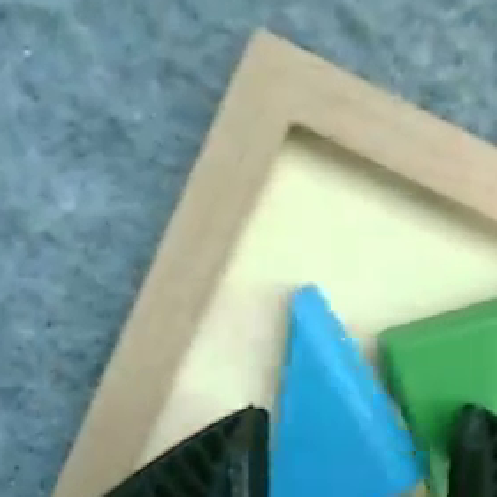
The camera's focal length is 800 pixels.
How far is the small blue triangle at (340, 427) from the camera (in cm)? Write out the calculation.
True size ~ 2.1 cm
Edge pixels: (273, 421), (407, 433)
Apparent size = sqrt((407 - 273)**2 + (433 - 421)**2) = 135 px
Depth = focal length * true size / apparent size = 800 * 2.1 / 135 = 12.4 cm
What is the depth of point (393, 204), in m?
0.122
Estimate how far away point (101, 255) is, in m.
0.128
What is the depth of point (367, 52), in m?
0.119
